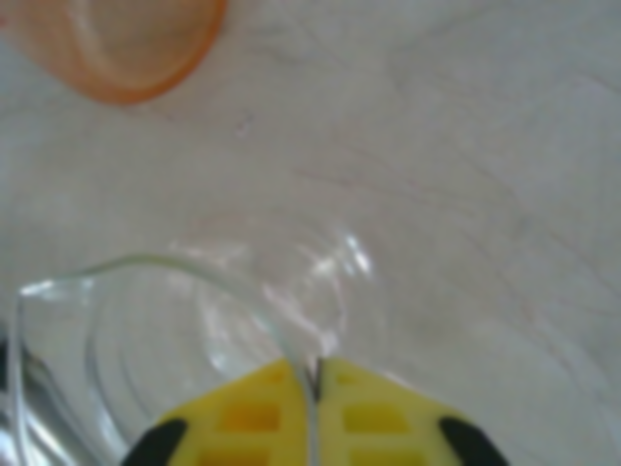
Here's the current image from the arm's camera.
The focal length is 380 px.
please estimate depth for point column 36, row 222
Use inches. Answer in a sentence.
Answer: The image puts point column 36, row 222 at a depth of 8.3 inches.
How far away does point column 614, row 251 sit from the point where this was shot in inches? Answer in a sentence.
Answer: Point column 614, row 251 is at a depth of 5.7 inches.
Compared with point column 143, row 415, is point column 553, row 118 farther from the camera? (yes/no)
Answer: No.
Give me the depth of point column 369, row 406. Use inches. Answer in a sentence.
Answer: From the lens, point column 369, row 406 is about 2.8 inches away.
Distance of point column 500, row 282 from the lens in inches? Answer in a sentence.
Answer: In camera coordinates, point column 500, row 282 has a depth of 6.1 inches.
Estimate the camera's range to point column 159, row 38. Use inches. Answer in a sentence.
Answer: In camera coordinates, point column 159, row 38 has a depth of 7.2 inches.
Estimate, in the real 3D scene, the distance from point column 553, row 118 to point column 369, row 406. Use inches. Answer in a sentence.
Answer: Measured in 3D, the distance from point column 553, row 118 to point column 369, row 406 is 5.4 inches.
